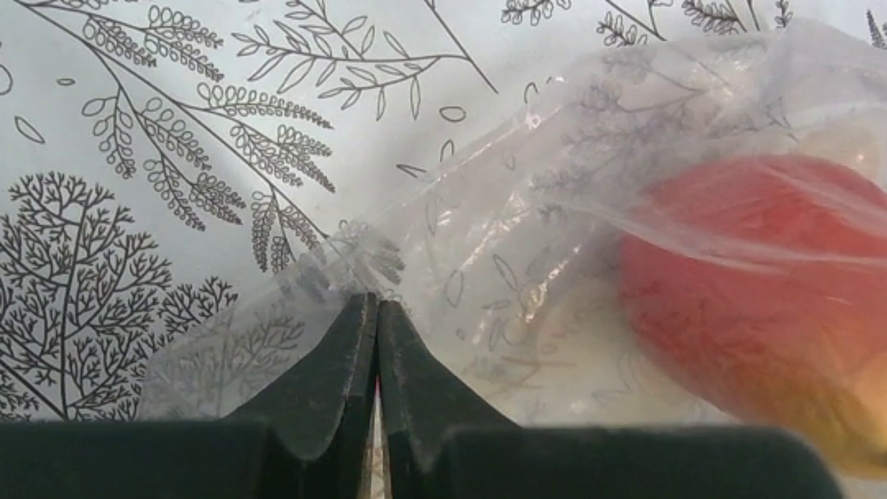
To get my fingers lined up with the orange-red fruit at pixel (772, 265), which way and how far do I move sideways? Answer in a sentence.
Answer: My estimate is 8.0 centimetres right.
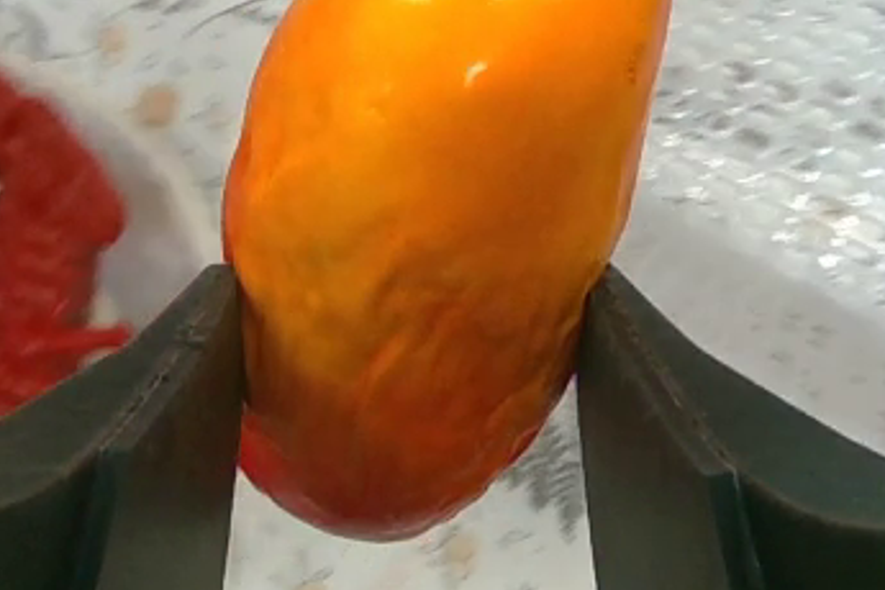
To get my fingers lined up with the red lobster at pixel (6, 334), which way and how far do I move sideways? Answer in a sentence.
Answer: My estimate is 12.6 centimetres left.
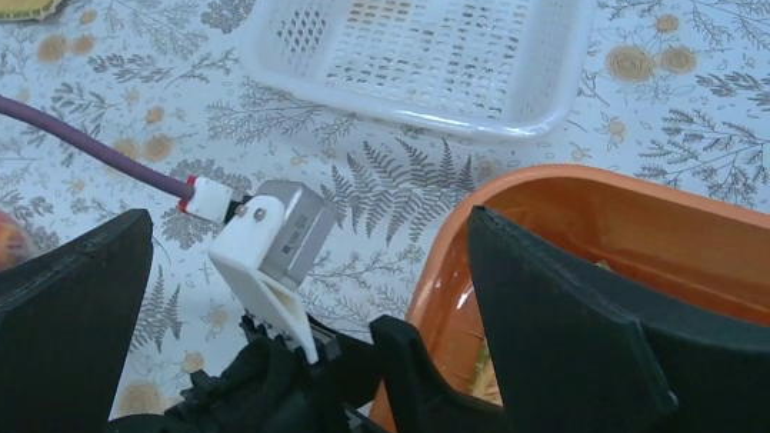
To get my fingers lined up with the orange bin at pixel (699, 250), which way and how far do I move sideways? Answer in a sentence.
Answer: My estimate is 23.0 centimetres right.
